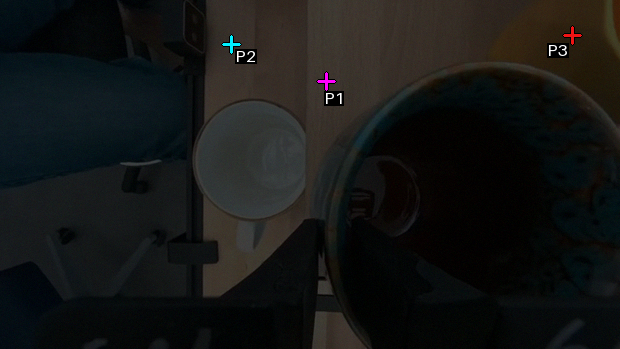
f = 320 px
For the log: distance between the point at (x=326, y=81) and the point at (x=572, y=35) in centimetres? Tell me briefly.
About 12.3 centimeters, straight-line.
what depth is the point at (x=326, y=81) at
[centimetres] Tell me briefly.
The camera is 20.3 centimeters from the point at (x=326, y=81).
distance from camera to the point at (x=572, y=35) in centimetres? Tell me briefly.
About 12.2 centimeters from the camera.
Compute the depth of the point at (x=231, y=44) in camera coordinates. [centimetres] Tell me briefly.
35.2 centimeters from the camera.
